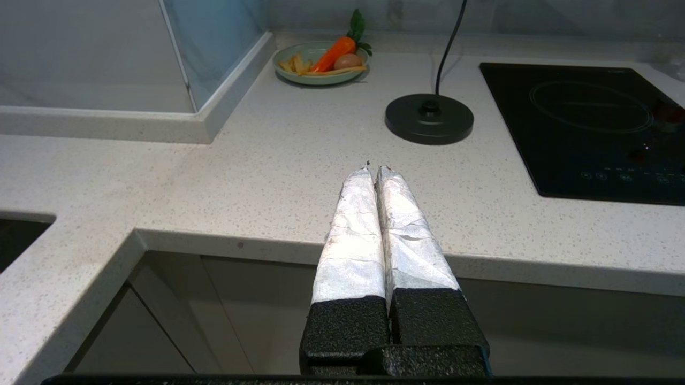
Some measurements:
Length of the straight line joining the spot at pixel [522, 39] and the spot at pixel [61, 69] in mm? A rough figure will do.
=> 861 millimetres
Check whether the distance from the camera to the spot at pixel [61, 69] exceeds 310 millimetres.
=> yes
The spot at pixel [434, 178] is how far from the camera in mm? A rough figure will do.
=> 472 millimetres
